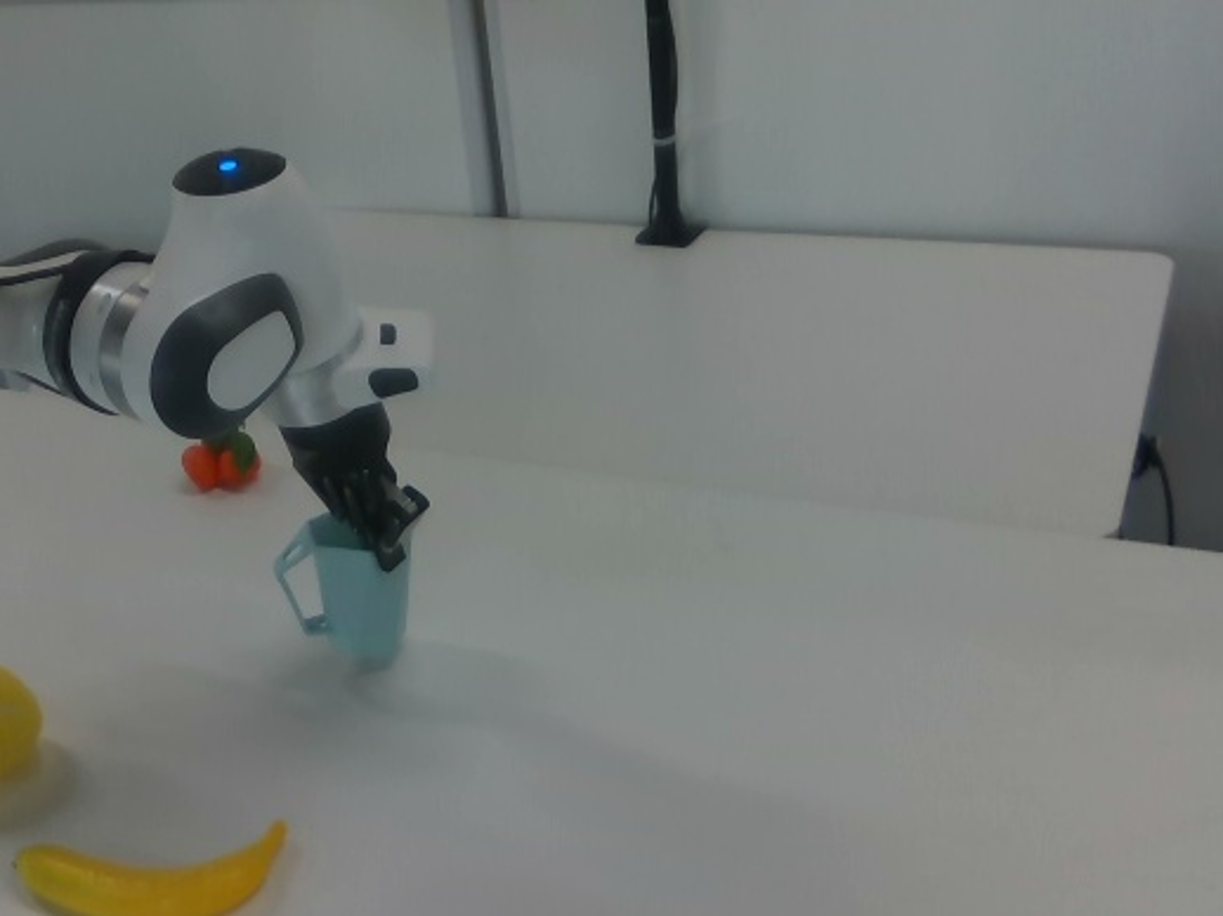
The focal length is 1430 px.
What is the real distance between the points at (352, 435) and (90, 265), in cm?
20.7
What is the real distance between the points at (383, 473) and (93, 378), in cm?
23.2
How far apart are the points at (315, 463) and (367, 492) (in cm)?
4.9
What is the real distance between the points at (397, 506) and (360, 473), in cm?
3.6
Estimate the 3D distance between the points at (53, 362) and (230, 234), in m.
0.140
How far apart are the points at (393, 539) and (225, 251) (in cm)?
27.9
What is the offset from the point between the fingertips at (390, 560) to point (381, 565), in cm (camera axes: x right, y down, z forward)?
-0.7, 0.3, -1.3
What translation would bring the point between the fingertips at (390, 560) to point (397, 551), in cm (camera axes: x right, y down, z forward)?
0.7, -0.8, -2.2
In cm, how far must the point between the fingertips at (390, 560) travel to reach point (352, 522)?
5.2
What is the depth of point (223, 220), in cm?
84.0
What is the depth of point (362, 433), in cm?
98.3
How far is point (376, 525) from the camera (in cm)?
106.0
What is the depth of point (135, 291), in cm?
84.5
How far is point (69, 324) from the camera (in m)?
0.861
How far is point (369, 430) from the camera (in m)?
0.987
